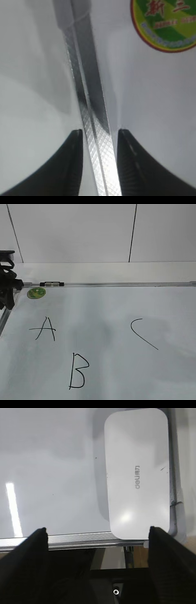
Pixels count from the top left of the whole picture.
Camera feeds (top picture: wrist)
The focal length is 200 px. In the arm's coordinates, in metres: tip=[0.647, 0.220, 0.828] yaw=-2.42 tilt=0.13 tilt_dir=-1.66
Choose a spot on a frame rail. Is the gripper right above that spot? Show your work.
Frame rail: pixel (88, 93)
Going straight down, the gripper lands at: (98, 135)
Error right in the picture ≈ -0.007 m
Error up in the picture ≈ 0.030 m
Picture right, in the arm's axes = (cos(yaw), sin(yaw)) = (cos(-2.42), sin(-2.42)) = (-0.751, -0.661)
Picture up, in the arm's axes = (-sin(yaw), cos(yaw)) = (0.661, -0.751)
Move = error right · picture right + error up · picture up = -0.007 · (-0.751, -0.661) + 0.030 · (0.661, -0.751) = (0.025, -0.018) m
Target = tip + move = (0.647, 0.220) + (0.025, -0.018) = (0.672, 0.202) m
Distance to move = √(0.025² + (-0.018)²) = 0.031 m
Lined up (within 0.02 m)? 0.031 ≥ 0.02, so no
